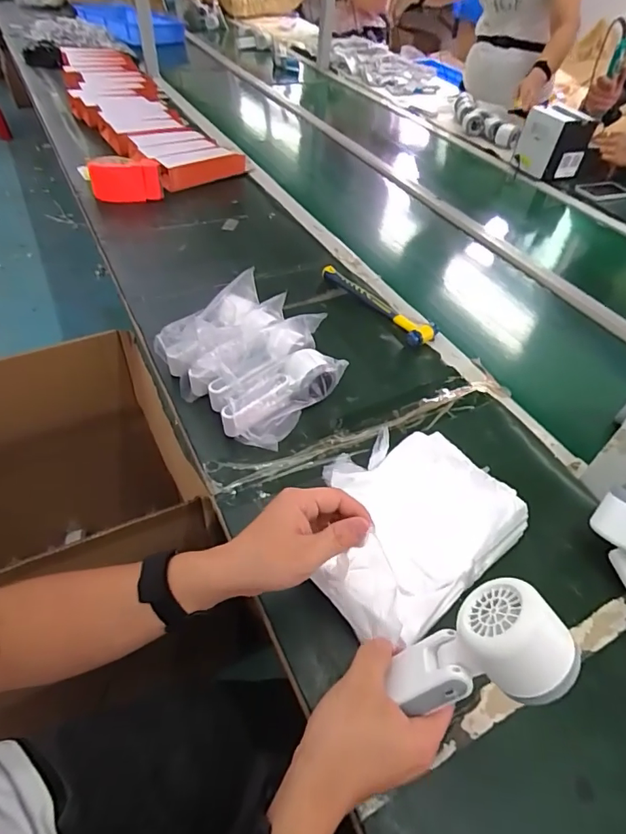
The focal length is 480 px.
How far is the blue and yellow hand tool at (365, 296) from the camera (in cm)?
81.7
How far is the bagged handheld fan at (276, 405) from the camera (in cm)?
62.9
